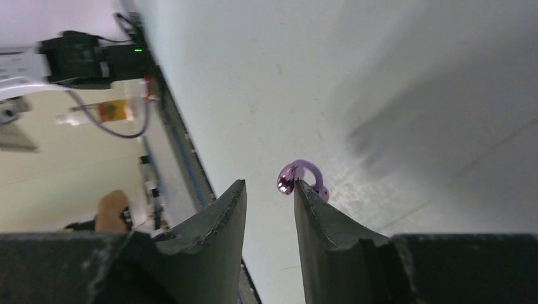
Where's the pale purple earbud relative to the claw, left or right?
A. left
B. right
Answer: B
